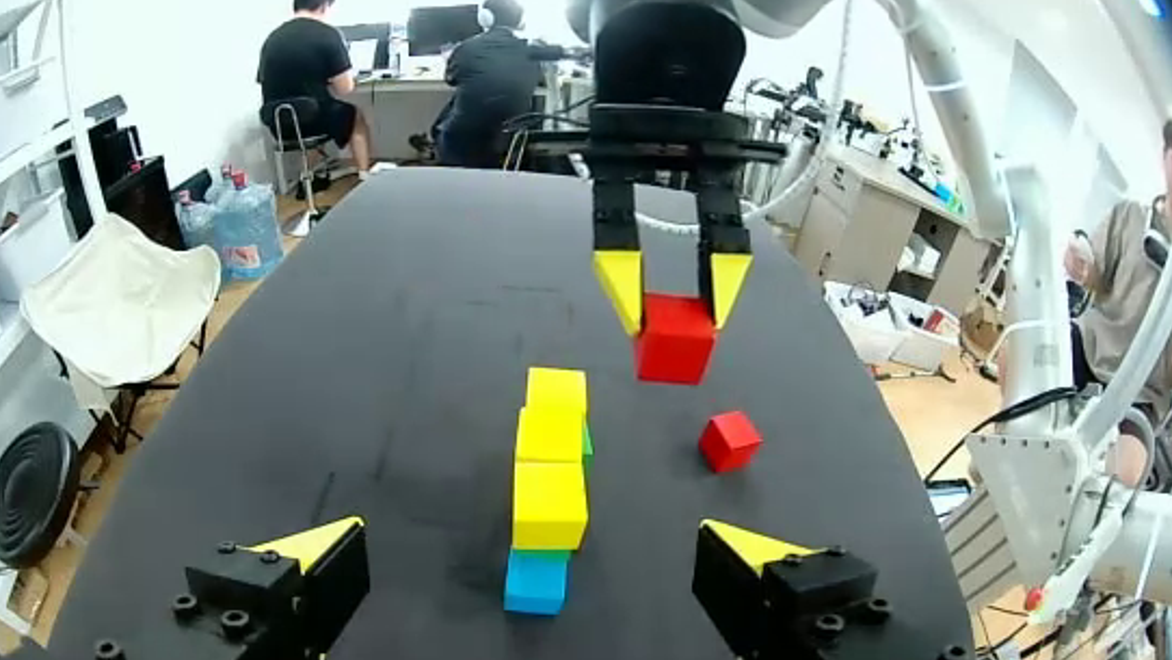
Query: Would the claim 'the blue cube seen at [535, 587] sits to the left of the red cube seen at [731, 438] from the camera's view' be accurate?
Result: yes
Query: If you packed items into a bag while scanning the picture left to right, would the small yellow cube seen at [548, 431] go in after the red cube seen at [731, 438]?
Result: no
